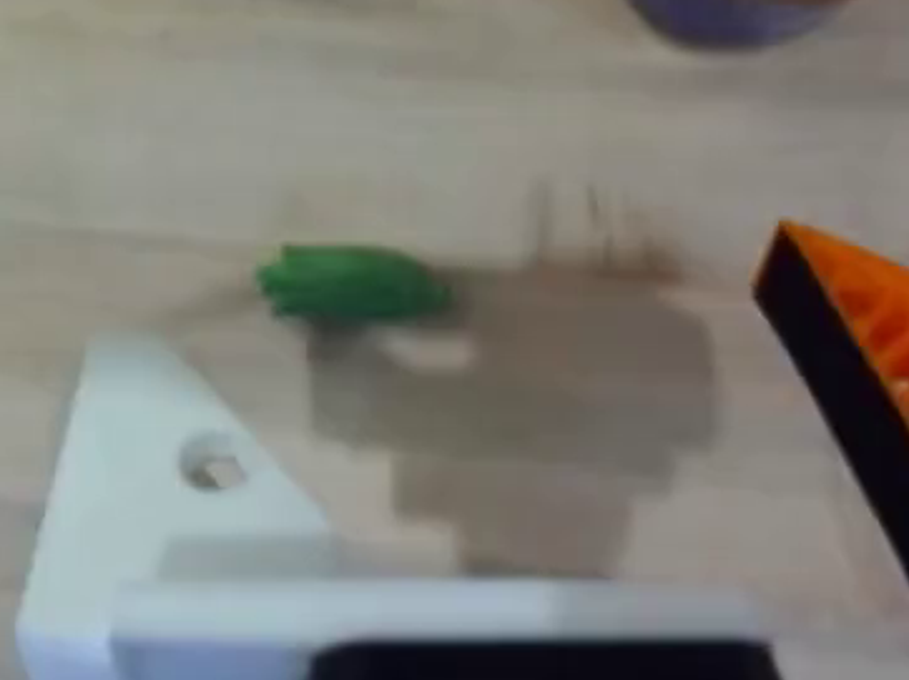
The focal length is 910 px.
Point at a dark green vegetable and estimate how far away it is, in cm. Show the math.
Pixel: (342, 282)
Endpoints: (257, 287), (450, 287)
Span in the image = 450 − 257 = 193 px
Physical span ≈ 9.9 cm
Distance = focal length × physical span / span in the image = 910 × 9.9 / 193 = 46.7 cm
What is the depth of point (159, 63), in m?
0.516
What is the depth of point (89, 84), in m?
0.519
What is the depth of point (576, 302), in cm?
46.1
